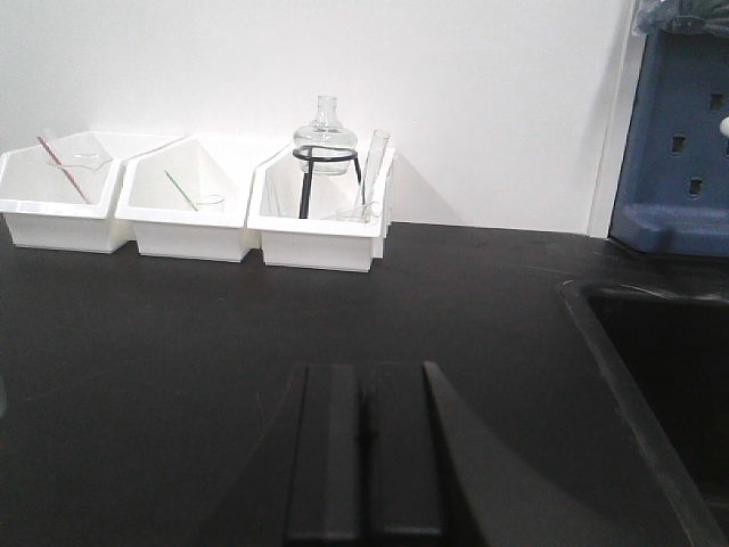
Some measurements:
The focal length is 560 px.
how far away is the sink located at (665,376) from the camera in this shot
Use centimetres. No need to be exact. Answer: 67
